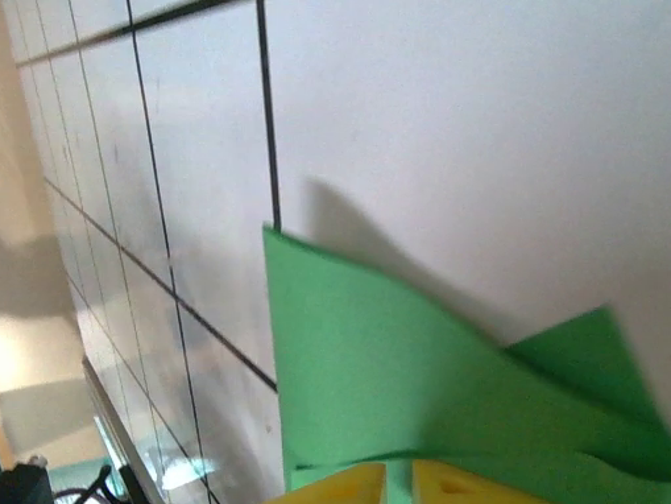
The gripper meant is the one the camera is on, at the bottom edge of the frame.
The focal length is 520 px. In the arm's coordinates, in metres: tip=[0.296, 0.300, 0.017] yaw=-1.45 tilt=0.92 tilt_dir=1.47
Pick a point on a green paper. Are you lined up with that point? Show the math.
Green paper: at (384, 376)
Going straight down, the gripper lands at: (410, 482)
Error right in the image ≈ -0.007 m
Error up in the image ≈ 0.019 m
Image right, in the arm's axes = (cos(yaw), sin(yaw)) = (cos(-1.45), sin(-1.45)) = (0.121, -0.993)
Image up, in the arm's axes = (-sin(yaw), cos(yaw)) = (0.993, 0.121)
Move = error right × image right + error up × image up = -0.007 × (0.121, -0.993) + 0.019 × (0.993, 0.121) = (0.018, 0.009) m
Target = tip + move = (0.296, 0.300) + (0.018, 0.009) = (0.314, 0.309) m
Length of the move = √(0.018² + 0.009²) = 0.02012 m
Lined up (within 0.02 m)? 0.02012 ≥ 0.02, so no
